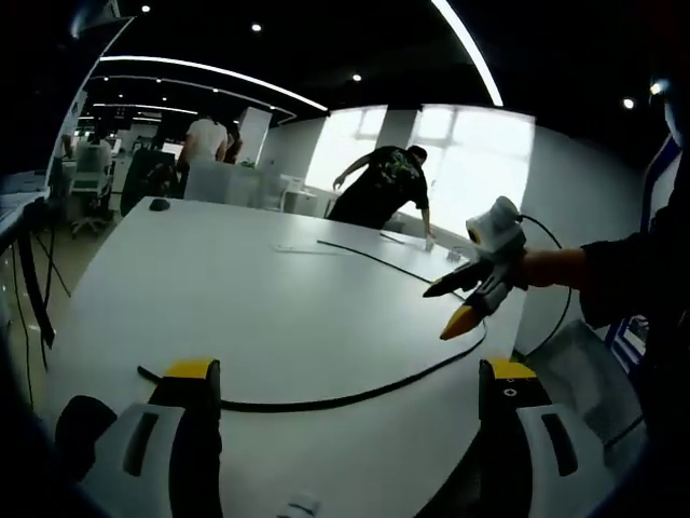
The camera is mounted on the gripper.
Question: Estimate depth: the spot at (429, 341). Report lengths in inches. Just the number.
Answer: 14.7

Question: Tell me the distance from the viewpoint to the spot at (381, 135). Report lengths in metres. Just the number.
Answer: 3.302

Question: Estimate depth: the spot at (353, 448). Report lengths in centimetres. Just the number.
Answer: 15.3

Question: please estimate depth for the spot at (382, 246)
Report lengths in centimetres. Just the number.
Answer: 110.6

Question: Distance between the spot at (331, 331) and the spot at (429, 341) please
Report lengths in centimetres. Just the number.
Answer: 18.1

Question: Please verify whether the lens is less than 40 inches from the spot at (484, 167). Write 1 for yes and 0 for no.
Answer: 0

